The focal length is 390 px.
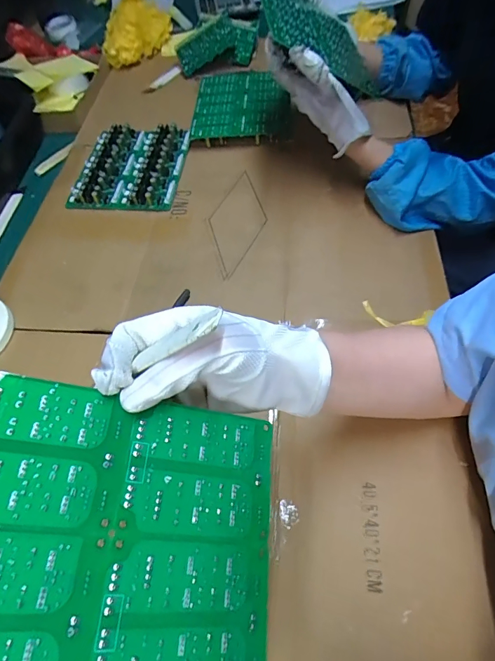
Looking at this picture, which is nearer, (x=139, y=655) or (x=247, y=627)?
(x=139, y=655)

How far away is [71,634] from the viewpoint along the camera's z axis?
17.2cm

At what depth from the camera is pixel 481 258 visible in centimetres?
65.0

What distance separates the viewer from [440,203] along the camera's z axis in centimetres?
53.3

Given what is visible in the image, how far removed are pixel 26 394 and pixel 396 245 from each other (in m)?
0.500

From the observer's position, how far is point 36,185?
2.280ft

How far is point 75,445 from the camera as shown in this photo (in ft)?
0.669

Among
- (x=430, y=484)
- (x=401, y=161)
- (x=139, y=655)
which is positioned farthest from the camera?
(x=401, y=161)

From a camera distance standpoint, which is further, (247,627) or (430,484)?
(430,484)

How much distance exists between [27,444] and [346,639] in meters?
0.295

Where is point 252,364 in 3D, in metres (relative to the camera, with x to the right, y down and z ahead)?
(0.003, 0.021, 0.237)

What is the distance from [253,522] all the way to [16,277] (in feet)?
1.664

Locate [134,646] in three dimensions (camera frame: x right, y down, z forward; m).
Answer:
(-0.052, 0.145, 0.180)

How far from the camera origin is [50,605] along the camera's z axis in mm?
174

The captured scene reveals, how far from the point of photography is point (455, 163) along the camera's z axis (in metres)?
0.531

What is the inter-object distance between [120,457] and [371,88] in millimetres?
571

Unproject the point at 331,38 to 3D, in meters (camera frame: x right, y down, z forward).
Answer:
(0.123, -0.426, 0.574)

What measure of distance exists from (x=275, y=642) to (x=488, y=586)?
185 mm

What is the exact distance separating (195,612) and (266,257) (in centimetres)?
44.3

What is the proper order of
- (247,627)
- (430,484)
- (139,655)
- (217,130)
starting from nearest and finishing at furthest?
(139,655) < (247,627) < (430,484) < (217,130)

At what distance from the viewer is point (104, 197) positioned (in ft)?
2.071

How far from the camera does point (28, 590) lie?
0.568 feet

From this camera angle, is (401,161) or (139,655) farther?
(401,161)
